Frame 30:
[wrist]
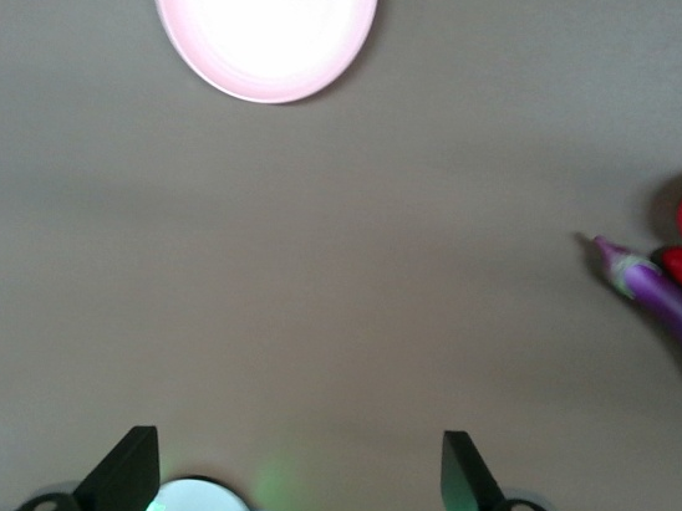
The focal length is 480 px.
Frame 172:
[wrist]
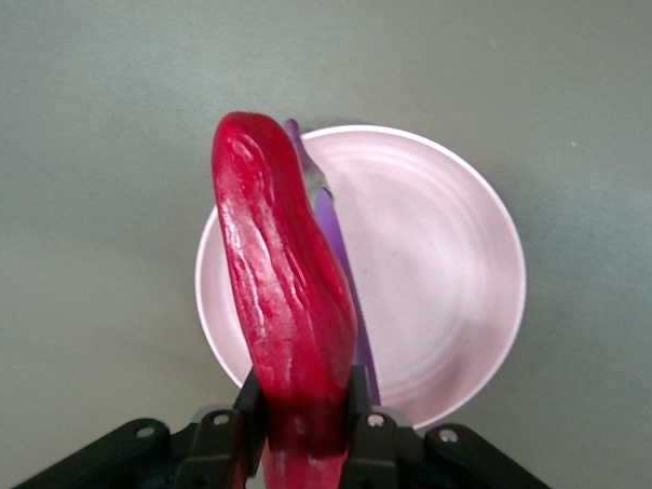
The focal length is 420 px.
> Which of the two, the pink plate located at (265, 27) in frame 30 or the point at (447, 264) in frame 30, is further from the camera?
It's the point at (447, 264) in frame 30.
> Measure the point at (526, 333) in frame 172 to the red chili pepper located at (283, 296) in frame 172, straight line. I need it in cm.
Looks like 21.7 cm.
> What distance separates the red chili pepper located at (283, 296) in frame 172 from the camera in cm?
Maybe 12.2 cm.
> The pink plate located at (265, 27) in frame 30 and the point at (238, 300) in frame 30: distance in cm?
approx 29.0 cm
